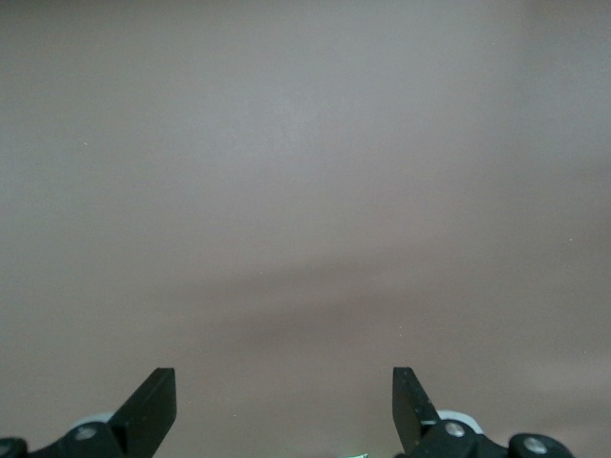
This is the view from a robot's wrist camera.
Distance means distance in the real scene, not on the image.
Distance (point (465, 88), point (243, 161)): 384 millimetres
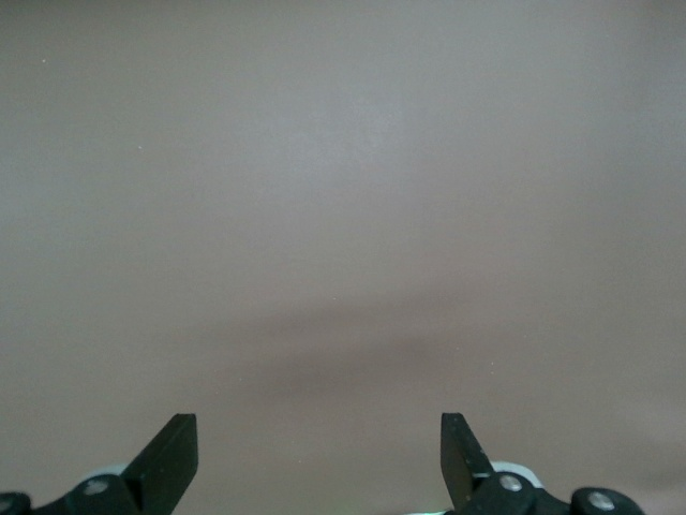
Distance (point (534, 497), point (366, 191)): 529 millimetres
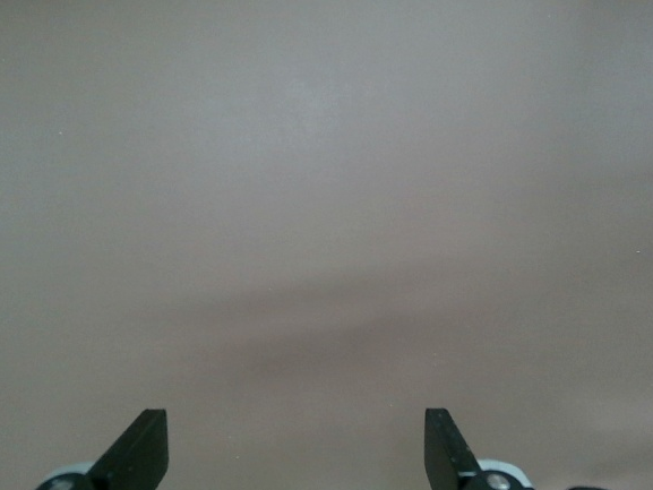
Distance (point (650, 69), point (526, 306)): 371 millimetres
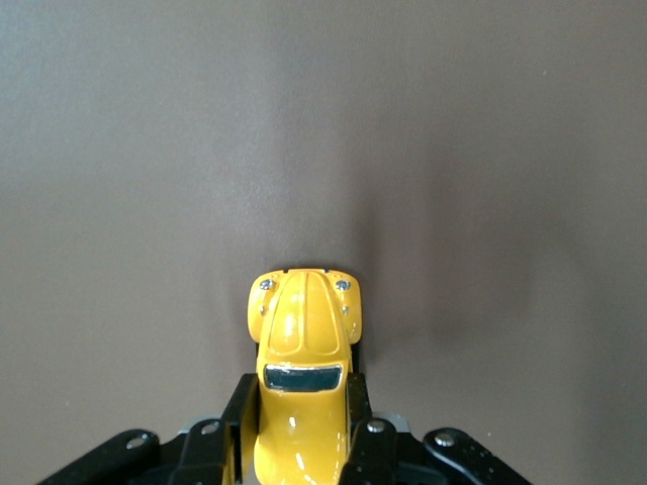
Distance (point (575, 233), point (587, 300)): 31 millimetres
